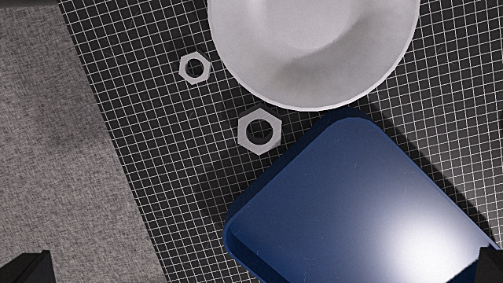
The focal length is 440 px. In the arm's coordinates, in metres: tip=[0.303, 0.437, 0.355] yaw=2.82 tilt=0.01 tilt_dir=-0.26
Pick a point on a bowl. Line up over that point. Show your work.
Bowl: pixel (311, 47)
Going straight down, the gripper lands at: (264, 74)
Gap right in the picture ≈ 0.041 m
Gap up in the picture ≈ 0.020 m
Picture right, in the arm's axes = (cos(yaw), sin(yaw)) = (cos(2.82), sin(2.82)) = (-0.949, 0.316)
Picture up, in the arm's axes = (-sin(yaw), cos(yaw)) = (-0.316, -0.949)
Move = gap right * picture right + gap up * picture up = 0.041 * (-0.949, 0.316) + 0.020 * (-0.316, -0.949) = (-0.045, -0.006) m
New position = tip + move = (0.303, 0.437) + (-0.045, -0.006) = (0.258, 0.431) m
Distance to move = sqrt((-0.045)^2 + (-0.006)^2) = 0.045 m
Lined up before moving (within 0.02 m)? 0.045 >= 0.02, so no
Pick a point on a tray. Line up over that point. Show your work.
Tray: pixel (350, 214)
Going straight down, the gripper lands at: (264, 74)
Gap right in the picture ≈ 0.083 m
Gap up in the picture ≈ -0.143 m
Picture right, in the arm's axes = (cos(yaw), sin(yaw)) = (cos(2.82), sin(2.82)) = (-0.949, 0.316)
Picture up, in the arm's axes = (-sin(yaw), cos(yaw)) = (-0.316, -0.949)
Move = gap right * picture right + gap up * picture up = 0.083 * (-0.949, 0.316) + (-0.143) * (-0.316, -0.949) = (-0.034, 0.162) m
New position = tip + move = (0.303, 0.437) + (-0.034, 0.162) = (0.269, 0.599) m
Distance to move = sqrt((-0.034)^2 + 0.162^2) = 0.166 m
Lined up before moving (within 0.02 m)? 0.166 >= 0.02, so no
